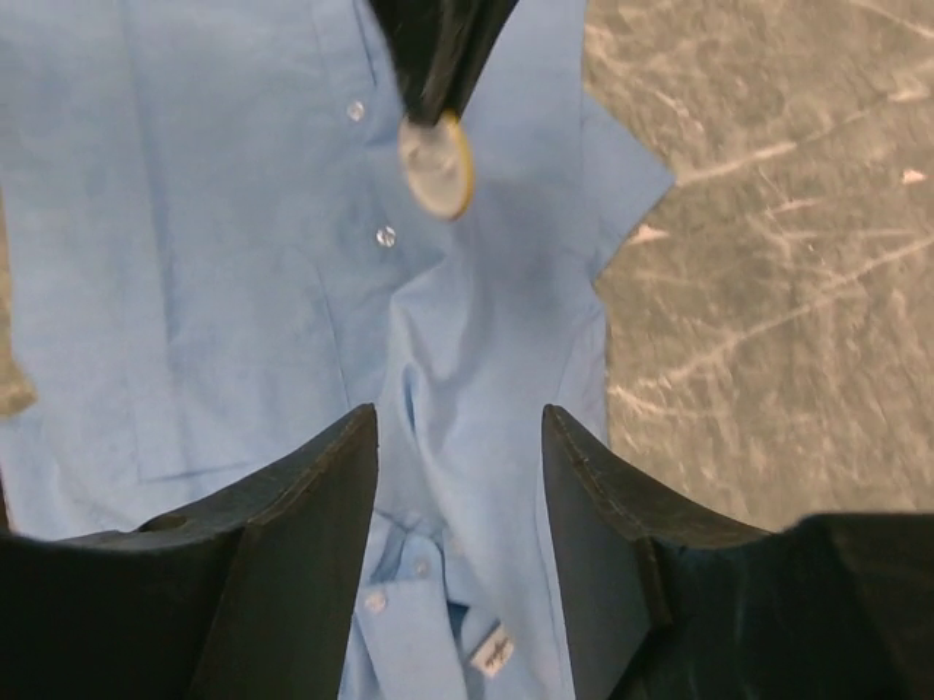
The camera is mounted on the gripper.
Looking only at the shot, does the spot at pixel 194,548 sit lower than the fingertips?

yes

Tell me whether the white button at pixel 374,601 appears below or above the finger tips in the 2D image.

below

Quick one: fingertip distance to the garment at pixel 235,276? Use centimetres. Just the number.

24.8

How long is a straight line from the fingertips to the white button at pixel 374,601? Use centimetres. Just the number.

19.4

